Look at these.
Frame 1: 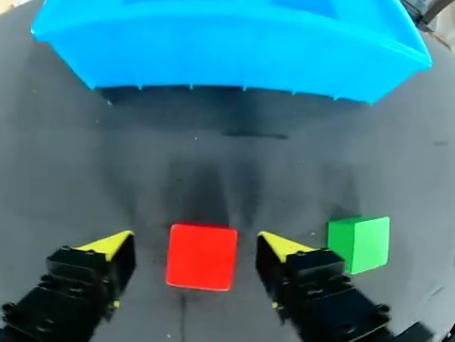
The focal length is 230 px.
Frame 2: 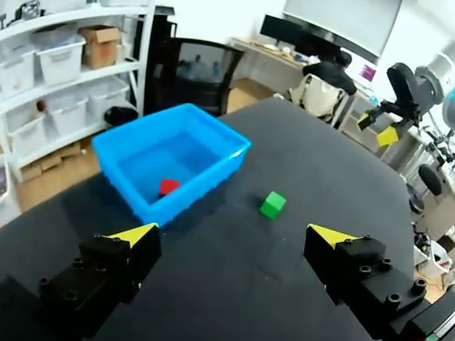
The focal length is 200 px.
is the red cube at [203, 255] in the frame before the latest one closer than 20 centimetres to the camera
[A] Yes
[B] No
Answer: [A] Yes
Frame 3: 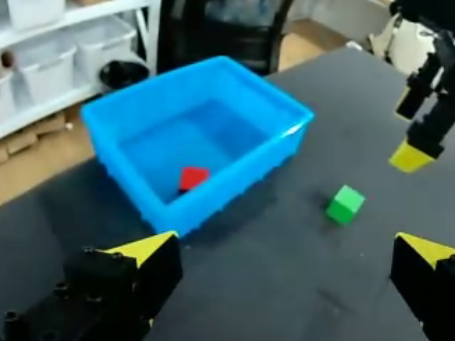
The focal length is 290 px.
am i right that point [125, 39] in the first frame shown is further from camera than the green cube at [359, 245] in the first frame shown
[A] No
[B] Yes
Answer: [A] No
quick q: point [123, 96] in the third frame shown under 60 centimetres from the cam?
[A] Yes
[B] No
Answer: [A] Yes
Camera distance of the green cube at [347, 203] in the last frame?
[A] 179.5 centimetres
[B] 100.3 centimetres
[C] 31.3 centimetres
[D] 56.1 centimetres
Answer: [C] 31.3 centimetres
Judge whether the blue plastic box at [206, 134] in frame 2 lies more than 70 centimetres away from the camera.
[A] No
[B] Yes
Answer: [A] No
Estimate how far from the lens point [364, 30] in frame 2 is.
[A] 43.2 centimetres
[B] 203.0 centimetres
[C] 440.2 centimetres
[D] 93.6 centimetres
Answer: [B] 203.0 centimetres
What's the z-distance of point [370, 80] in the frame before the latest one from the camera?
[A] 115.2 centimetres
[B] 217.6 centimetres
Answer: [B] 217.6 centimetres
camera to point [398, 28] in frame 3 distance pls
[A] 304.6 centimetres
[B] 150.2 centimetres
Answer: [B] 150.2 centimetres
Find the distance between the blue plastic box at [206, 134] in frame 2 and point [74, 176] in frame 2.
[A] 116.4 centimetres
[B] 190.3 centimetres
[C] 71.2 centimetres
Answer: [A] 116.4 centimetres
